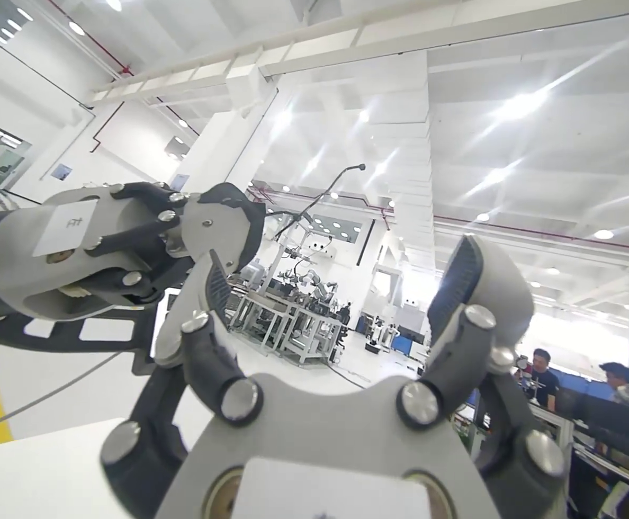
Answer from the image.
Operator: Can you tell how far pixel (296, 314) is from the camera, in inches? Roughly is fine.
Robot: I'd estimate 165 inches.
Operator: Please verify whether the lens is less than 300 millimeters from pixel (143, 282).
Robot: yes
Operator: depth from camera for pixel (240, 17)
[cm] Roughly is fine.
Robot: It's about 383 centimeters away.
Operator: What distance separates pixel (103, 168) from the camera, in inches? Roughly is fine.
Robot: Approximately 211 inches.
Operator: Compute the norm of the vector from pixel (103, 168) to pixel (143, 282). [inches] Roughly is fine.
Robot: Best guess: 285 inches.
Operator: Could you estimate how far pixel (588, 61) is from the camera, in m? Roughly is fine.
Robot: Roughly 2.52 meters from the viewpoint.
